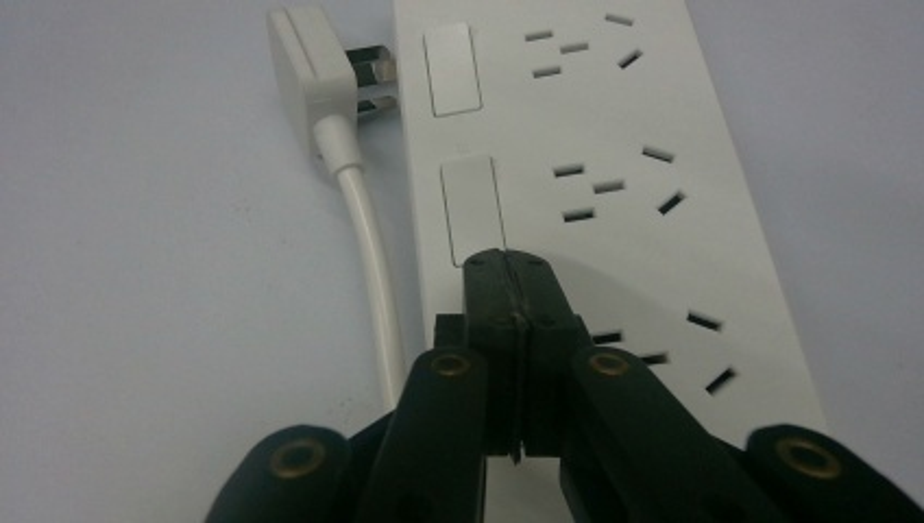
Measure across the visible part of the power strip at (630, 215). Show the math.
Physical size ~ 8.3 cm
Endpoints: (418, 238), (749, 203)
Size in pixels = sqrt((749 - 418)**2 + (238 - 203)**2) = 333 px
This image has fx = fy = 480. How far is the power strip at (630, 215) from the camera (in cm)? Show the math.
Distance = focal length * physical size / size in pixels = 480 * 8.3 / 333 = 12.0 cm
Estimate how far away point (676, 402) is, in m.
0.063
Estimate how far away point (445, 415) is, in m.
0.061
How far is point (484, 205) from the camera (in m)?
0.124
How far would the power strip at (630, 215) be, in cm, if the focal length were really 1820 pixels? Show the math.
Distance = focal length * physical size / size in pixels = 1820 * 8.3 / 333 = 45.4 cm
